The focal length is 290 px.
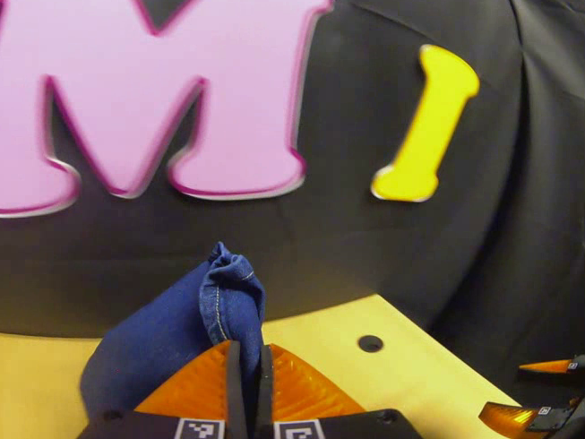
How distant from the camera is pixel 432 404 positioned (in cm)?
36.1

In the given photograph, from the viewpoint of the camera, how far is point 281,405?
0.080m

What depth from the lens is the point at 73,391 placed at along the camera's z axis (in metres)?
0.271

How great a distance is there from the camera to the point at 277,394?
0.287 feet

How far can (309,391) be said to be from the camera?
9.1 centimetres

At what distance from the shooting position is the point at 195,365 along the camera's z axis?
0.105 m

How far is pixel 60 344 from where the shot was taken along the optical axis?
0.338m

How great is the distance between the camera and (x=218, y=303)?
138mm

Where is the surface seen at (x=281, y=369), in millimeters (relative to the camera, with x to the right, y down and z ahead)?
(-2, 73, 108)

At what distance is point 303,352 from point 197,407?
1.452 feet

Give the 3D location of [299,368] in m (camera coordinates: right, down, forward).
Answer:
(0.005, 0.074, 0.110)

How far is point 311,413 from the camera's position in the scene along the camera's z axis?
0.075 meters

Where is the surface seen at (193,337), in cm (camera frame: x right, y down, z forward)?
(-5.4, 7.8, 14.5)
